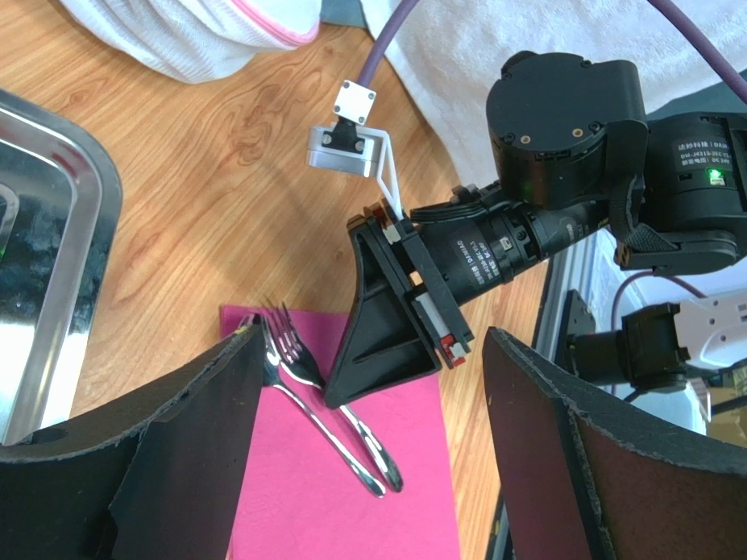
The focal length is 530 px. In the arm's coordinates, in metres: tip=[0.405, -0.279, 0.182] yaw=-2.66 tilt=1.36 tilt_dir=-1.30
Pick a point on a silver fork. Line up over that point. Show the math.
Silver fork: pixel (298, 359)
Spot straight below the gripper: (140, 405)
Gap right in the image ~ 0.096 m
Gap up in the image ~ 0.040 m
Image right, in the arm's axes = (cos(yaw), sin(yaw)) = (cos(-2.66), sin(-2.66)) = (-0.886, -0.463)
Image up, in the arm's axes = (-sin(yaw), cos(yaw)) = (0.463, -0.886)
Move = gap right * image right + gap up * image up = 0.096 * (-0.886, -0.463) + 0.040 * (0.463, -0.886) = (-0.067, -0.080) m
Target = tip + move = (0.405, -0.279) + (-0.067, -0.080) = (0.338, -0.359) m
Length of the move = sqrt((-0.067)**2 + (-0.080)**2) = 0.104 m
Already lined up (within 0.02 m)? 0.104 >= 0.02, so no
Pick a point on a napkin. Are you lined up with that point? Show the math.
Napkin: pixel (313, 516)
Spot straight below the gripper: (140, 405)
Gap right in the image ~ 0.117 m
Gap up in the image ~ -0.053 m
Image right, in the arm's axes = (cos(yaw), sin(yaw)) = (cos(-2.66), sin(-2.66)) = (-0.886, -0.463)
Image up, in the arm's axes = (-sin(yaw), cos(yaw)) = (0.463, -0.886)
Move = gap right * image right + gap up * image up = 0.117 * (-0.886, -0.463) + (-0.053) * (0.463, -0.886) = (-0.128, -0.007) m
Target = tip + move = (0.405, -0.279) + (-0.128, -0.007) = (0.277, -0.286) m
Length of the move = sqrt((-0.128)**2 + (-0.007)**2) = 0.128 m
Lined up (within 0.02 m)? 0.128 >= 0.02, so no
